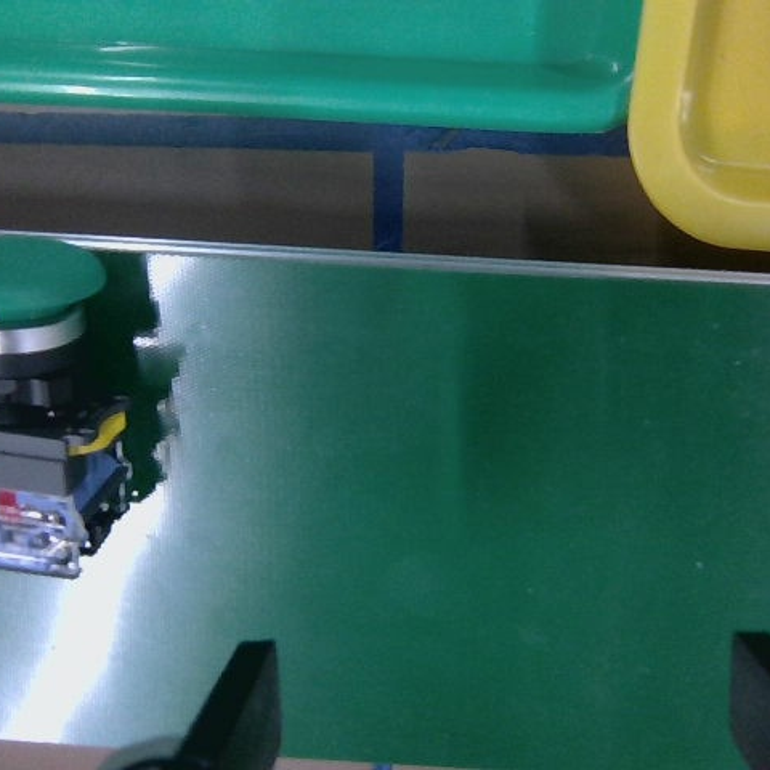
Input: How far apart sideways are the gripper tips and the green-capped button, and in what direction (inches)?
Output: 4.3 to the left
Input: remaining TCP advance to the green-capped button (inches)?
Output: 0.6
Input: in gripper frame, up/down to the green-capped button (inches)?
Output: 3.1 up
